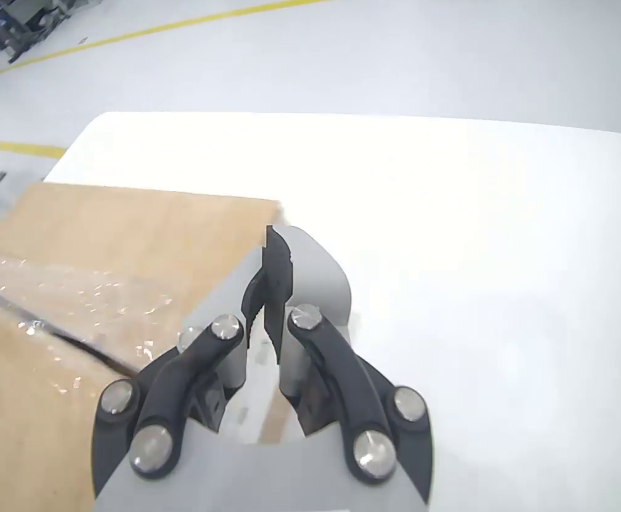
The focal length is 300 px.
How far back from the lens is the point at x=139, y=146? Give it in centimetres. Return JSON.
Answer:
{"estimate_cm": 53.9}
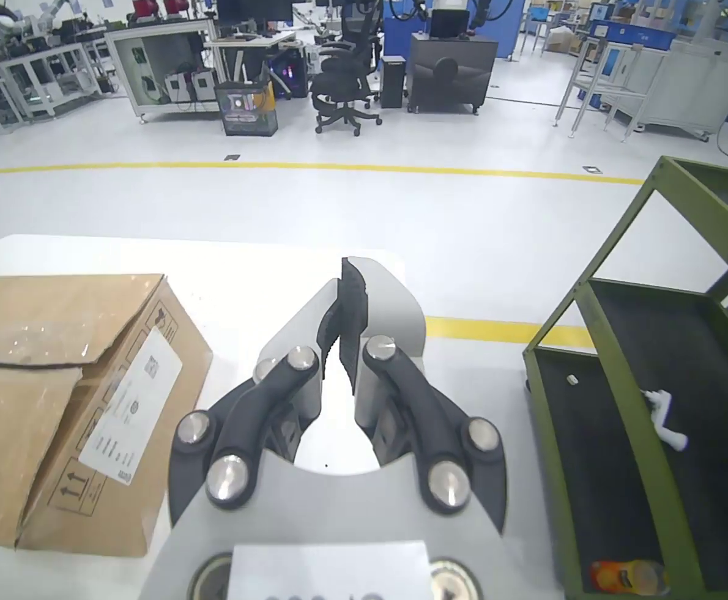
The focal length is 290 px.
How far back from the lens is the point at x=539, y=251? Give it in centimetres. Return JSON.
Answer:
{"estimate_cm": 158.7}
